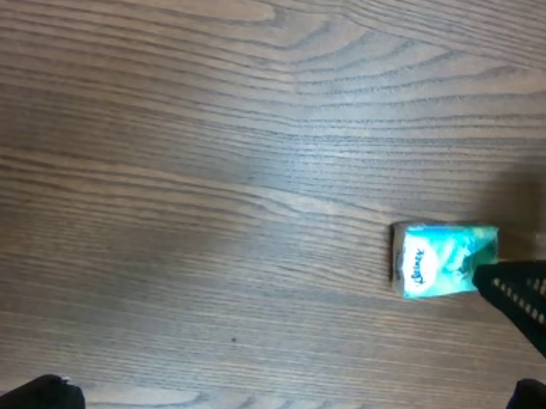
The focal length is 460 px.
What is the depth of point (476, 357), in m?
0.383
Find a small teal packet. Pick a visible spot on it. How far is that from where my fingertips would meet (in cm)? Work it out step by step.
Where the fingertips would meet: at (286, 398), depth ~ 9.5 cm
Small teal packet: at (440, 253), depth ~ 32.8 cm
Ahead = object depth - fingertip depth = 32.8 - 9.5 = 23.3 cm
Right of the fingertips ~ 10.8 cm
Down from the fingertips ~ -2.1 cm
Distance = sqrt(ahead**2 + right**2 + down**2) = sqrt(23.3**2 + 10.8**2 + (-2.1)**2) = 25.8 cm
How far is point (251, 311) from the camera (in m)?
0.344
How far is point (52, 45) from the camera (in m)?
0.290
